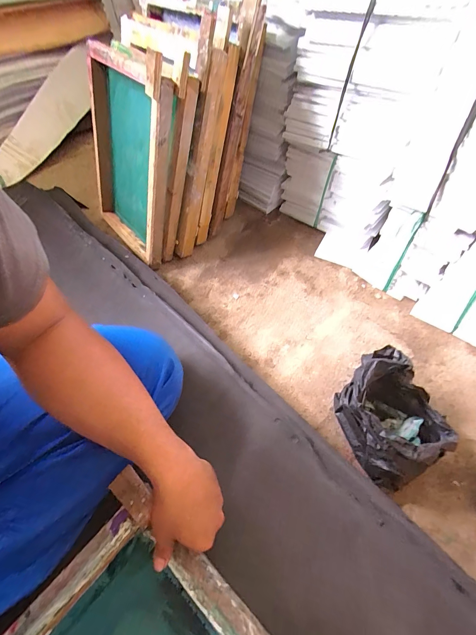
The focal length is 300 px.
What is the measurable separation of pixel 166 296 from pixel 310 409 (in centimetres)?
36.3

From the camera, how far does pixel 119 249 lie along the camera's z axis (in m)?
0.74

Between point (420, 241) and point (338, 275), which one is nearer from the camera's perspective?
point (420, 241)

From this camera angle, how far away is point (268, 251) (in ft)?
2.67

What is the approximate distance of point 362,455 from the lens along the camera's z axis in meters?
0.47

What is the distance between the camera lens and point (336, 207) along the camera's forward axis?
2.415ft

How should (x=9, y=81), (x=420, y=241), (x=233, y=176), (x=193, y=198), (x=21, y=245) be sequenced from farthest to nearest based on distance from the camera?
(x=9, y=81) → (x=233, y=176) → (x=193, y=198) → (x=420, y=241) → (x=21, y=245)

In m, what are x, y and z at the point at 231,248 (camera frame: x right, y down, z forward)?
(-0.018, -0.184, 0.813)

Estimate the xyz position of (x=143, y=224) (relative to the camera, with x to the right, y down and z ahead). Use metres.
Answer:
(-0.244, -0.240, 0.784)

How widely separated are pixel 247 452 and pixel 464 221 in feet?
1.66

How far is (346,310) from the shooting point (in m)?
0.68

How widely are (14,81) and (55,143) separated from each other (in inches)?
10.30

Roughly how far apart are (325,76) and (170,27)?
12.55 inches

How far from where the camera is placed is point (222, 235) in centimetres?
84.2

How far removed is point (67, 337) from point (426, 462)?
48.1 centimetres

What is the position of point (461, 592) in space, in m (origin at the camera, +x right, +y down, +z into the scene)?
(0.258, 0.317, 0.349)

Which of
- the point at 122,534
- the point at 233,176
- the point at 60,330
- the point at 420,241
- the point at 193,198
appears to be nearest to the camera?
the point at 60,330

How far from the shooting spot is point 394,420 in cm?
48.2

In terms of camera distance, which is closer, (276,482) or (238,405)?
(276,482)

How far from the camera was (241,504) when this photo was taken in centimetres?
43.3

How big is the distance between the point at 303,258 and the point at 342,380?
32.7cm

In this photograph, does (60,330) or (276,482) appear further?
(276,482)

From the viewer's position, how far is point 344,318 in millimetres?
668
